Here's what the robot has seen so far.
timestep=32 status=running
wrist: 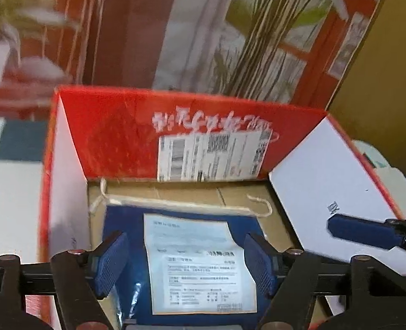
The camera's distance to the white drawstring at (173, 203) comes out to 332 mm.
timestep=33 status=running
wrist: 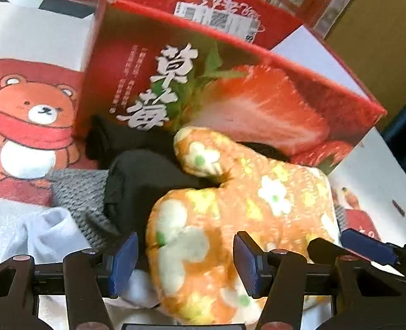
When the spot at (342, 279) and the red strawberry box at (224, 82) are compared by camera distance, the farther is the red strawberry box at (224, 82).
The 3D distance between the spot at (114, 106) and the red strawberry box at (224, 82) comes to 86 mm.
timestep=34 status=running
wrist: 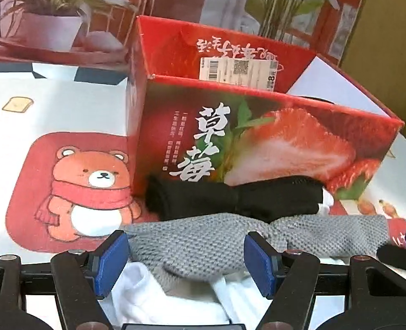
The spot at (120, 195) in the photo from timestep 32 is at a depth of 316 mm.
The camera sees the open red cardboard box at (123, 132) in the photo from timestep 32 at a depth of 286 mm.
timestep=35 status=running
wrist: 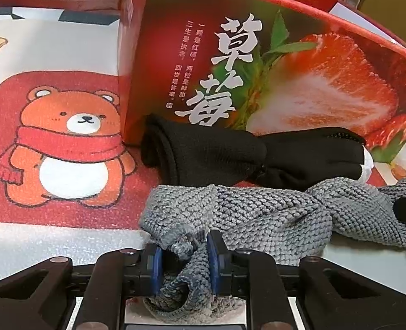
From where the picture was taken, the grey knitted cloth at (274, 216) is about 159 mm away.
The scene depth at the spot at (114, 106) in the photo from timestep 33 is 231 mm.
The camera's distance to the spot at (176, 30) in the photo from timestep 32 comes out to 466 mm.
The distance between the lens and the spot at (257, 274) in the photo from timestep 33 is 100 mm.
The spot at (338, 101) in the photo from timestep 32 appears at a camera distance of 642 mm.
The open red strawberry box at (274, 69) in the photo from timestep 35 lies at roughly 197 mm from the camera.
